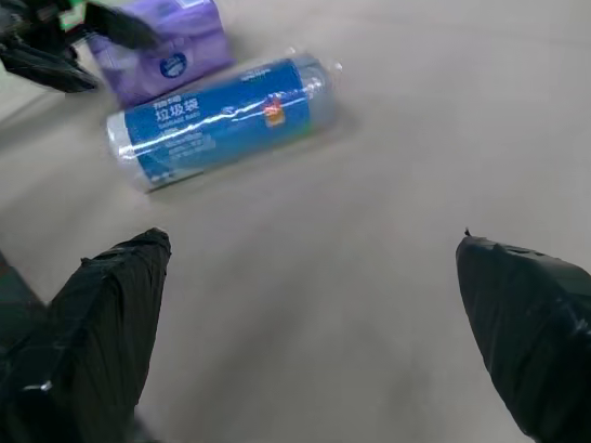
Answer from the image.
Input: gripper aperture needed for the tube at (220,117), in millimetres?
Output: 56 millimetres.
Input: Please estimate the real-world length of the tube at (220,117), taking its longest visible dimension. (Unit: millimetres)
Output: 153 millimetres.
